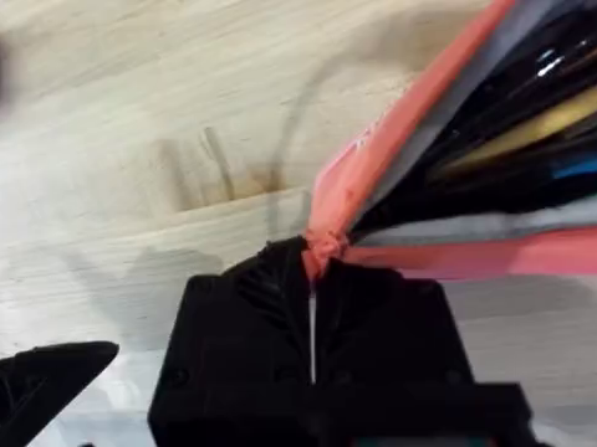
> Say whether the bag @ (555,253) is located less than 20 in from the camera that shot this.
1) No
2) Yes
2
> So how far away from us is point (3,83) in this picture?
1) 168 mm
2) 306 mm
2
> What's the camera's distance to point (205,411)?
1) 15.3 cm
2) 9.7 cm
2
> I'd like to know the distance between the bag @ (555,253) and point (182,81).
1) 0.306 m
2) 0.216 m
2
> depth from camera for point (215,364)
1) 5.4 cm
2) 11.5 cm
2
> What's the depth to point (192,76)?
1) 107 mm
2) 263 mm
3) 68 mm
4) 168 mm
2
